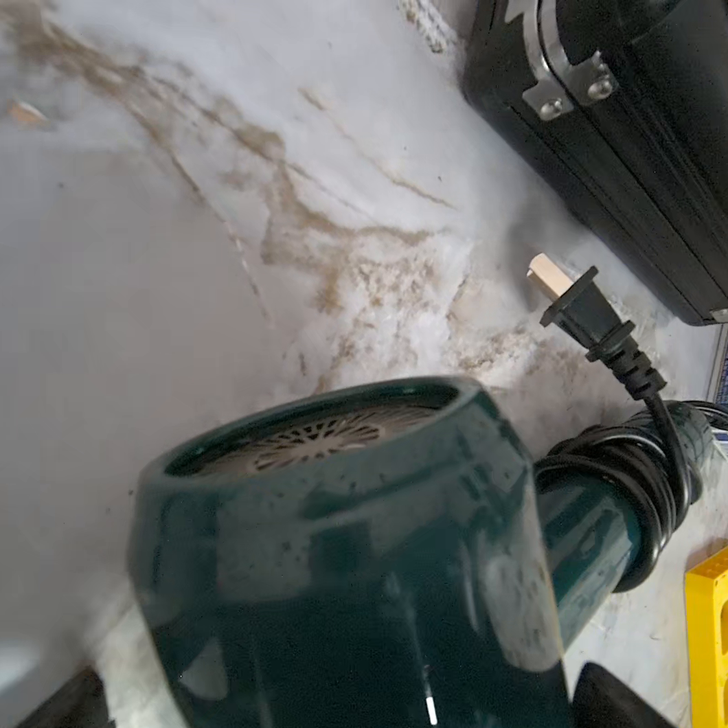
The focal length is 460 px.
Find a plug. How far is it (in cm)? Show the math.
Position in the image: (583, 313)
Endpoints: (540, 253), (637, 400)
Size in pixels = √((637 − 540)² + (400 − 253)²) = 176 px
True size ≈ 5.7 cm
Distance from the camera = focal length × true size / size in pixels = 460 × 5.7 / 176 = 14.9 cm
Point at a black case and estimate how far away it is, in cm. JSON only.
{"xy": [647, 110], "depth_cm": 13.4}
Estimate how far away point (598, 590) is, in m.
0.13
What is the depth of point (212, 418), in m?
0.11
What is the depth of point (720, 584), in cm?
28.4
